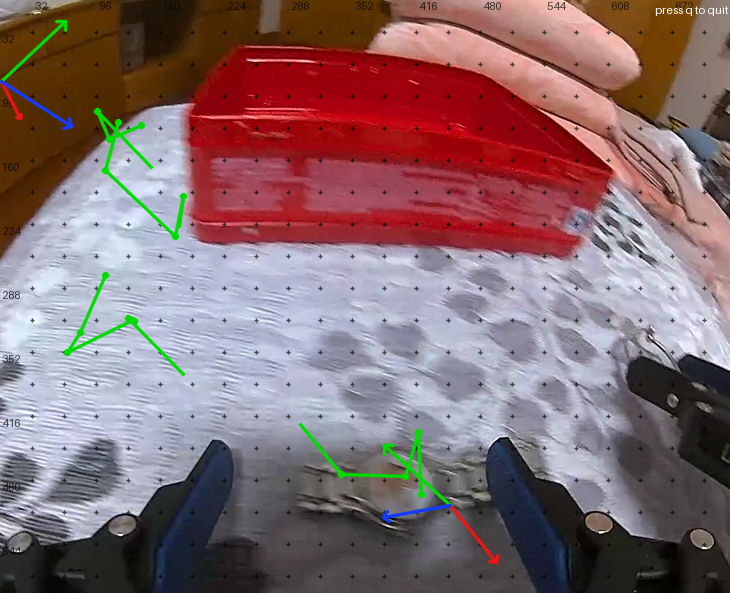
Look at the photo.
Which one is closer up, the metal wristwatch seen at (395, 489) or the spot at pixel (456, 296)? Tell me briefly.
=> Looks like the metal wristwatch seen at (395, 489).
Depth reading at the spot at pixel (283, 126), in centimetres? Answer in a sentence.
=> I'd say 15.8 cm.
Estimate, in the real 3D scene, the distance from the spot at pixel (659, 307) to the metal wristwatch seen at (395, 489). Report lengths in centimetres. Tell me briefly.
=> approx 24.5 cm
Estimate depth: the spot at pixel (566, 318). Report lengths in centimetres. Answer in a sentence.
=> It's roughly 20.1 cm from the lens.
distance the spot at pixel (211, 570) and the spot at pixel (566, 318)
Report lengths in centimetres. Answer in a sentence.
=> My estimate is 20.5 cm.
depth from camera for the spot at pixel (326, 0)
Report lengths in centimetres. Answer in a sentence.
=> The depth is 296.6 cm.
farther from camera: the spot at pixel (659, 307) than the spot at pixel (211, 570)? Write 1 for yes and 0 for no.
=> 1
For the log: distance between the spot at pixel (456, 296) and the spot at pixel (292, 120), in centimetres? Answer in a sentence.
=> That's roughly 11.4 cm.
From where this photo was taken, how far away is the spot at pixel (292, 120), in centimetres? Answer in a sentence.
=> I'd say 15.7 cm.
